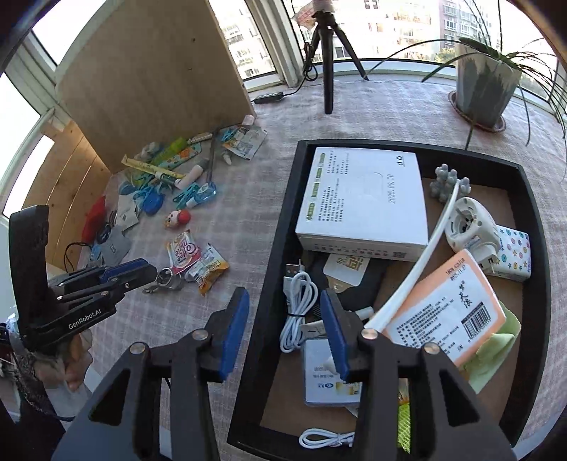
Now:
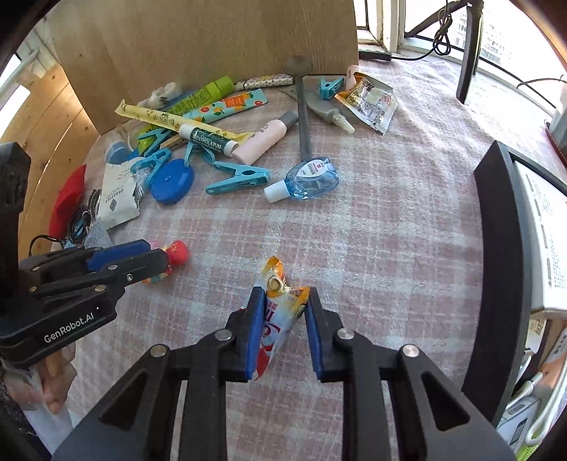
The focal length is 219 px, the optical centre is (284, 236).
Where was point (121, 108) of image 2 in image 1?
[124, 160]
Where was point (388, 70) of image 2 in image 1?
[278, 107]
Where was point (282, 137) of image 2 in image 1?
[201, 173]
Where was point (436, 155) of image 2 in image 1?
[275, 163]
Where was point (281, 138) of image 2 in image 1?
[200, 174]
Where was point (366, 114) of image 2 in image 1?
[241, 150]
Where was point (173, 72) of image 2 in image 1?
[152, 134]
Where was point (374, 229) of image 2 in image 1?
[229, 212]
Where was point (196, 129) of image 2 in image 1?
[162, 174]
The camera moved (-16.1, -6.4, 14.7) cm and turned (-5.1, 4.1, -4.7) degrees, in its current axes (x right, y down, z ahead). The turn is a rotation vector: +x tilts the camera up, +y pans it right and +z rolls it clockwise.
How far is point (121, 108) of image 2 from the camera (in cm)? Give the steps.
Same point in image 1: (124, 160)
Lens distortion: too large to triangulate
Depth ≈ 22.1 cm
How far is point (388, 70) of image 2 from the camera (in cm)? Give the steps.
Same point in image 1: (278, 107)
Lens distortion: too large to triangulate
Depth ≈ 20.9 cm
